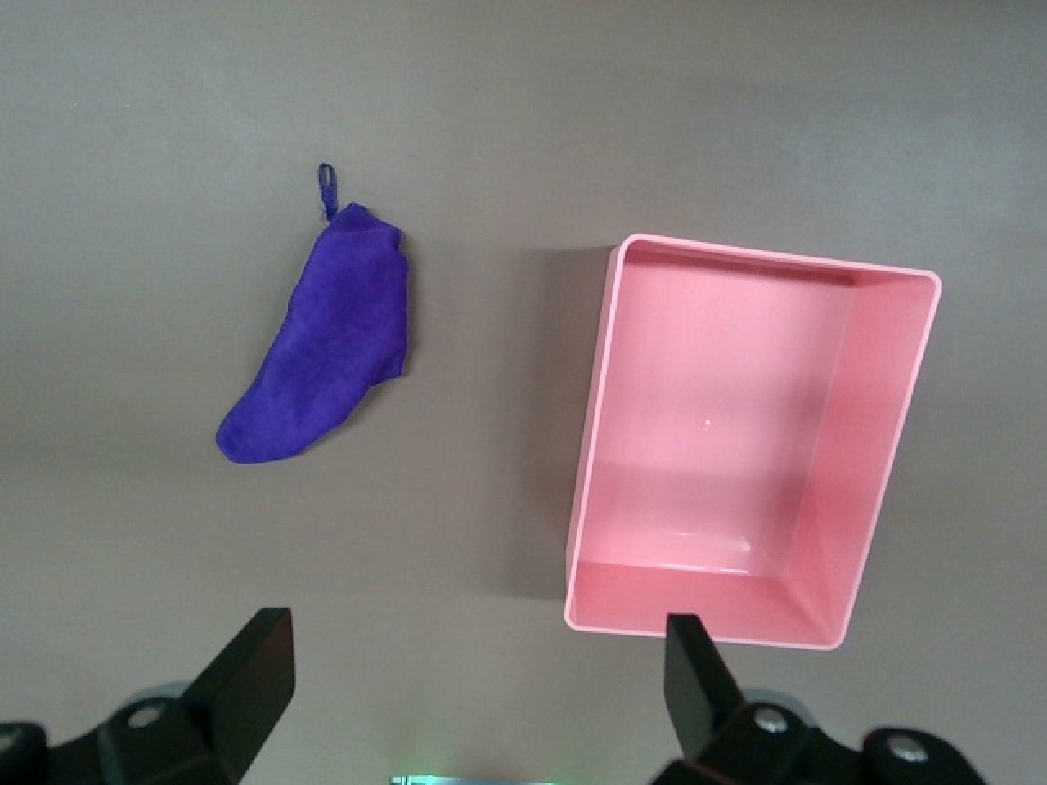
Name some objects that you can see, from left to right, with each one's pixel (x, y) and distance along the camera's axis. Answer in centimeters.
purple cloth: [342, 334], 51.6 cm
pink plastic bin: [748, 408], 58.2 cm

